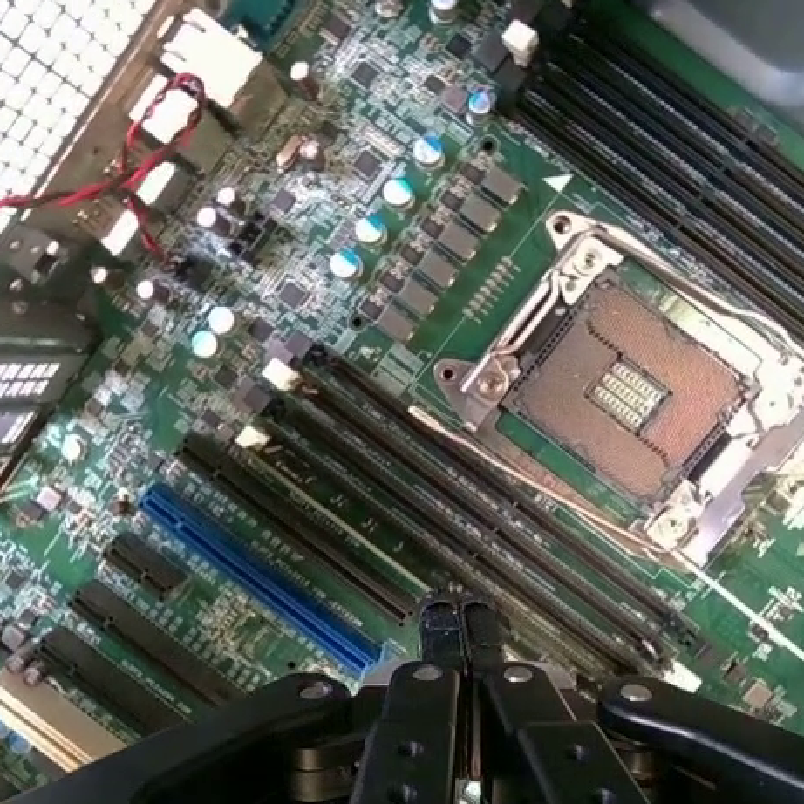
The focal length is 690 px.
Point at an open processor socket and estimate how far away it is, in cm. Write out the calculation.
Location: (633, 393)
Opposite edges: (516, 313), (760, 473)
Size in the image = sqrt((760 - 516)**2 + (473 - 313)**2) = 292 px
Real size ~ 8.5 cm
Distance from the camera = focal length * real size / size in the image = 690 * 8.5 / 292 = 20.1 cm
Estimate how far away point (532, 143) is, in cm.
20.6
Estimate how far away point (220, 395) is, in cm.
21.9
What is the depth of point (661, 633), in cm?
21.1
